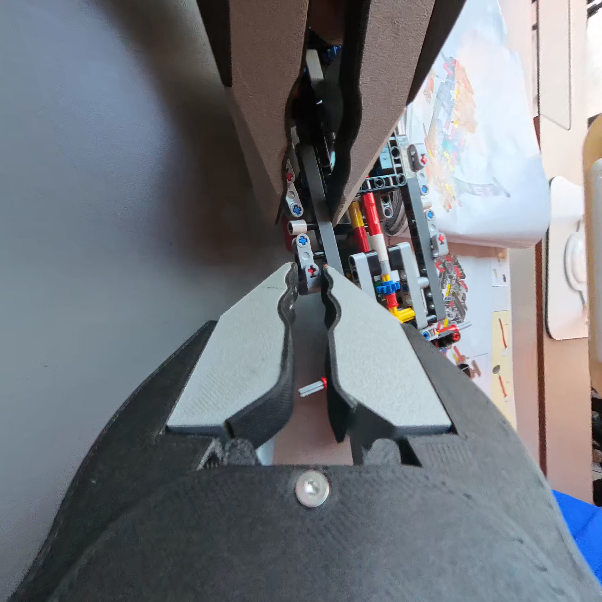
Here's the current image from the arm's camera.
**Question:** I'd like the distance from the camera to pixel 448,124.
**Answer:** 24.1 centimetres

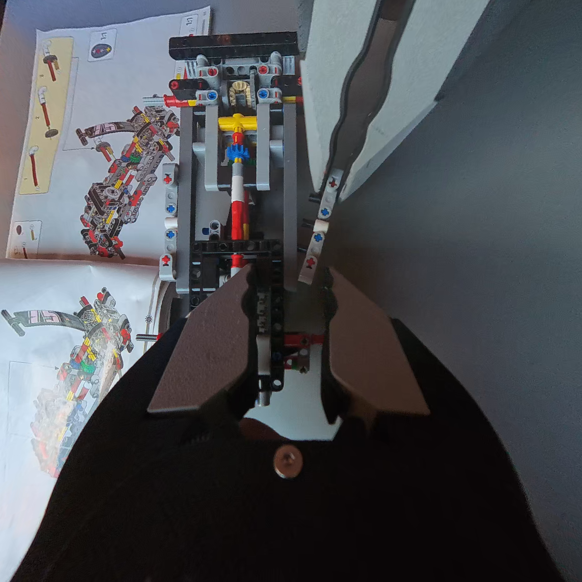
**Question:** I'd like the distance from the camera to pixel 559,498.
**Answer:** 14.5 centimetres

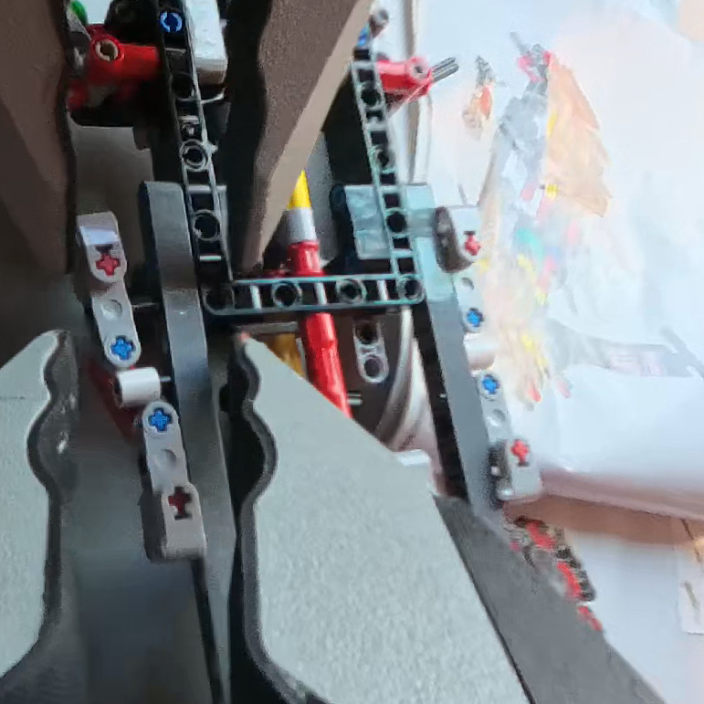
**Question:** I'd like the distance from the camera to pixel 10,608.
**Answer:** 6.9 centimetres

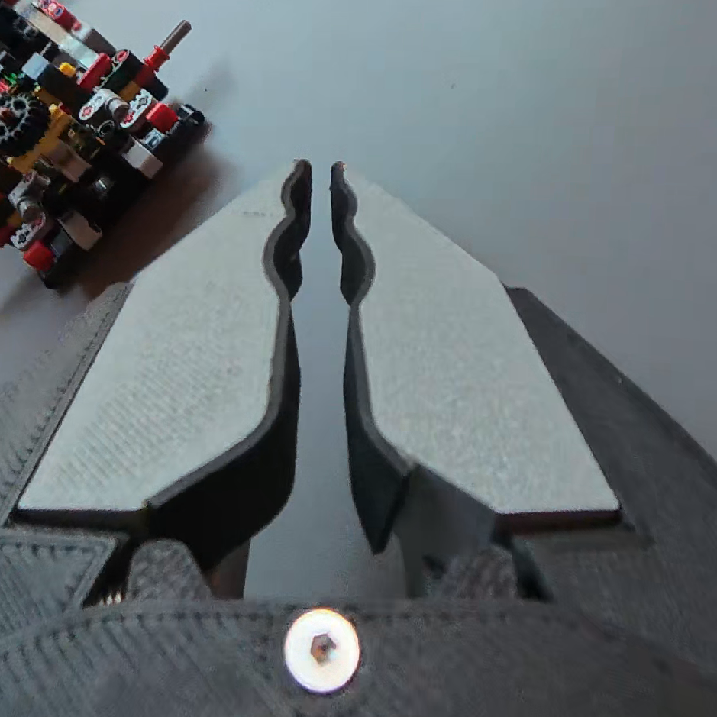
**Question:** I'd like the distance from the camera to pixel 142,174.
**Answer:** 21.3 centimetres

